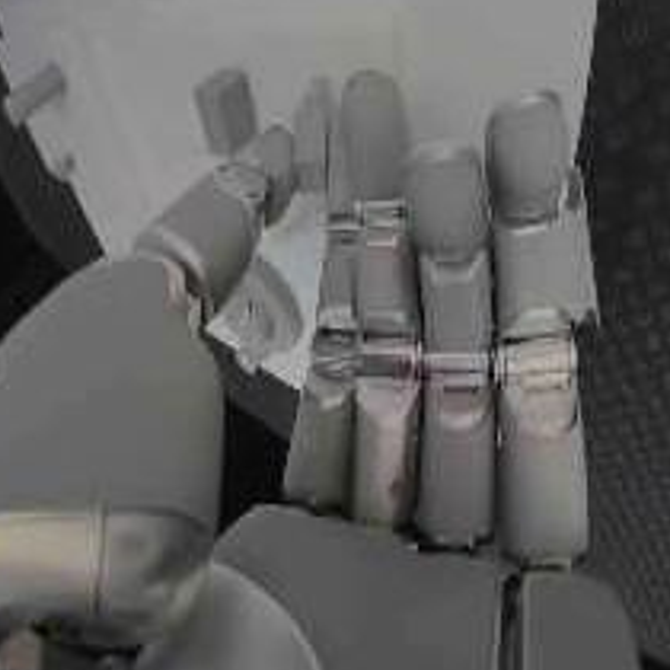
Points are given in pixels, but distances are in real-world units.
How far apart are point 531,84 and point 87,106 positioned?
0.232m

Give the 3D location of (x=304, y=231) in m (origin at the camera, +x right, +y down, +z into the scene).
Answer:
(-0.013, -0.036, 0.187)

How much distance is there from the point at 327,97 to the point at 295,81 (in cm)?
1.5

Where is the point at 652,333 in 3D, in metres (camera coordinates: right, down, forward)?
(0.112, 0.003, 0.132)

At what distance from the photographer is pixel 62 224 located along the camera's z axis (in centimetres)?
44.6

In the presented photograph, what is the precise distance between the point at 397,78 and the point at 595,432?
0.149 m

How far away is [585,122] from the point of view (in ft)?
0.340

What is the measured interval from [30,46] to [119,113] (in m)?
0.099

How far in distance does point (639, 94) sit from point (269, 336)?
0.640ft

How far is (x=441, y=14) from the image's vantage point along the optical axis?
0.101 meters

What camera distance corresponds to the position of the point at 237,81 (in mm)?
134

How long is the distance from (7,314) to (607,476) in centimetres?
177.5

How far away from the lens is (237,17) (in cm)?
12.6

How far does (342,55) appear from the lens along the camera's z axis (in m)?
0.115

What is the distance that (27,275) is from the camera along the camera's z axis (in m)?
1.439

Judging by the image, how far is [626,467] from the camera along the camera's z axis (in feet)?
0.581

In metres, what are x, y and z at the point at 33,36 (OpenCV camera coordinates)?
(-0.192, -0.151, 0.205)

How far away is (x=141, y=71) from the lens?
0.172m
